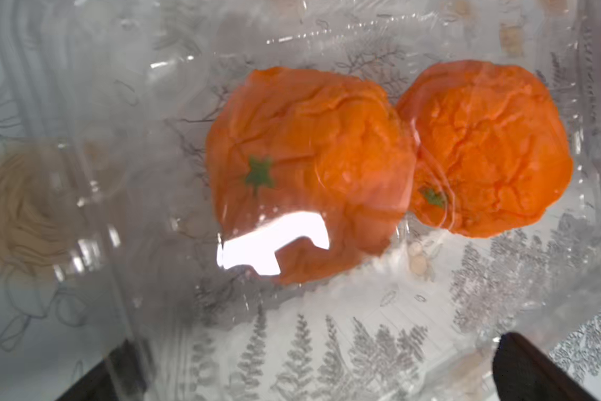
[request] Where do I need to move, side to side and up and down, to be pointing at the oranges @ (x=311, y=172), in cm?
[reply] 0.2 centimeters to the left and 3.4 centimeters up, roughly.
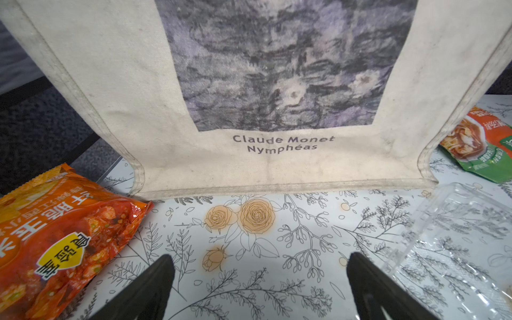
[request] Where do I need to move, side to side and up and down, to be pointing at the tote bag @ (x=277, y=155), in cm?
[reply] 2.1 centimeters to the right and 0.2 centimeters up, roughly.
